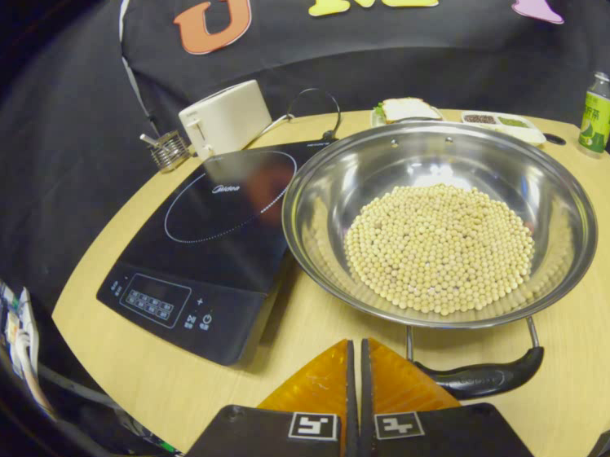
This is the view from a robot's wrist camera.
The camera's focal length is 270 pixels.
The real-world distance between the surface at (498, 227) and the surface at (311, 137) is approximately forty-four centimetres.
The straight-line distance between the surface at (487, 213) and the surface at (383, 296) is fifteen centimetres.
The camera sees the surface at (413, 422) at a depth of five centimetres.
The surface at (311, 137) is at a depth of fifty-four centimetres.
The segment joining the surface at (318, 255) and the surface at (304, 63) has a length of seventy-one centimetres.
The photo places the surface at (383, 296) at a depth of twenty centimetres.
The surface at (304, 63) is farther from the camera than the surface at (318, 255) by forty-one centimetres.
In this image, the depth of the surface at (498, 227) is roughly twenty-one centimetres.
